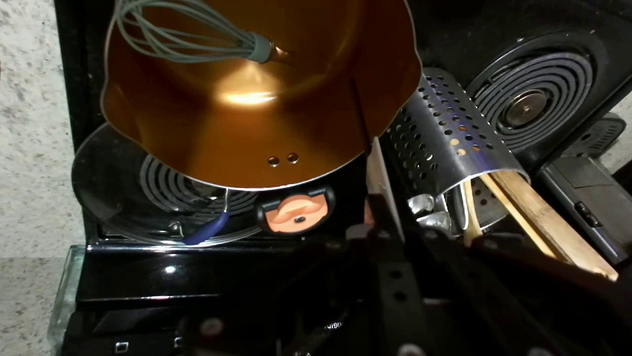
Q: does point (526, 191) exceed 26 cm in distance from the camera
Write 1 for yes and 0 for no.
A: 1
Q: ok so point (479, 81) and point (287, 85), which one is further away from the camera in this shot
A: point (479, 81)
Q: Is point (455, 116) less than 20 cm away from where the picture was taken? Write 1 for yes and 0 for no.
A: 0
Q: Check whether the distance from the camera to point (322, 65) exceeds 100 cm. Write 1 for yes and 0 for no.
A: 0
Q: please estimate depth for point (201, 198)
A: approx. 53.4 cm
